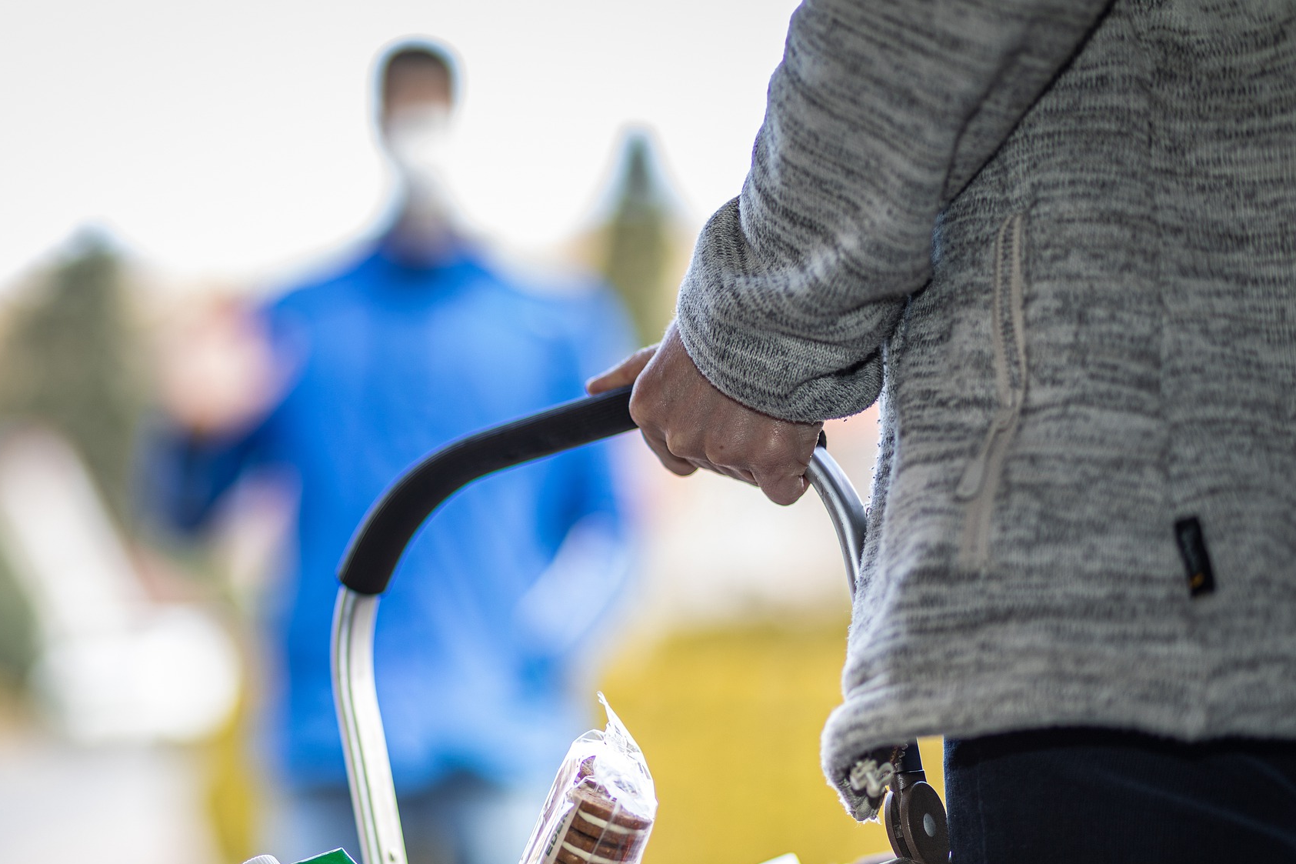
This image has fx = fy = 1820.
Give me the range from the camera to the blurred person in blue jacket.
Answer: 2.16 meters.
